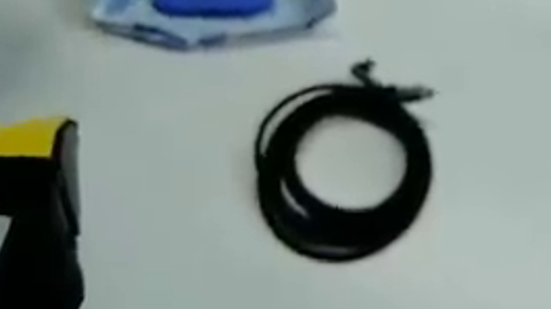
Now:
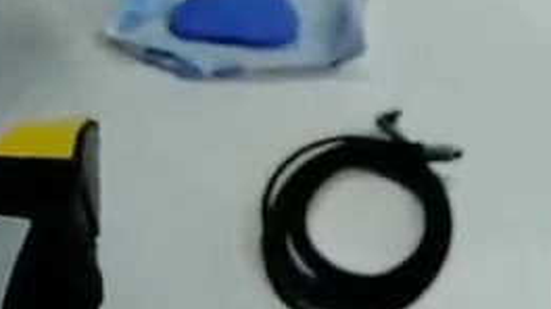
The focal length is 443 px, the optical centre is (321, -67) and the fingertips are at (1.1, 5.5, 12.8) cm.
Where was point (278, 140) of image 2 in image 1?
[263, 94]
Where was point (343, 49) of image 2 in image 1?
[316, 11]
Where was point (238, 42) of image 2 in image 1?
[220, 13]
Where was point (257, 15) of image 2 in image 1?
out of view
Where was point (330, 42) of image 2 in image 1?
[304, 6]
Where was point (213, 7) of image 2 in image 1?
out of view
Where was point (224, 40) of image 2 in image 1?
[206, 13]
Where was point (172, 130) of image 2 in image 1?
[163, 96]
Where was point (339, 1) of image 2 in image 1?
out of view
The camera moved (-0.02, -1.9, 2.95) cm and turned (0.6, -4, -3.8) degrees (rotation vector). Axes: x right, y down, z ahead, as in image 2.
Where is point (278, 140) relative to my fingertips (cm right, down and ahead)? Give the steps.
In image 1: (263, 94)
Lens distortion: too large to triangulate
Depth by eye ≈ 25.7 cm
Right of the camera ≈ -2.7 cm
Down from the camera ≈ 13.0 cm
From the fingertips = (right, down, depth) - fingertips = (-2.7, 13.0, 25.7) - (1.1, 5.5, 12.8) = (-3.8, 7.5, 12.9) cm
Would closing now pinch that exact spot? no
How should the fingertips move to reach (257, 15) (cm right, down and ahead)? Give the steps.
In image 1: out of view, so can't triangulate
Depth by eye ≈ 34.6 cm
Right of the camera = (x - centre x) · depth / focal length = (257 - 321) · 34.6 / 443 = -5.0 cm
Down from the camera = (y - centre y) · depth / focal length = (15 - (-67)) · 34.6 / 443 = 6.4 cm
From the fingertips = (right, down, depth) - fingertips = (-5.0, 6.4, 34.6) - (1.1, 5.5, 12.8) = (-6.1, 0.9, 21.8) cm
Would closing now pinch that exact spot? no
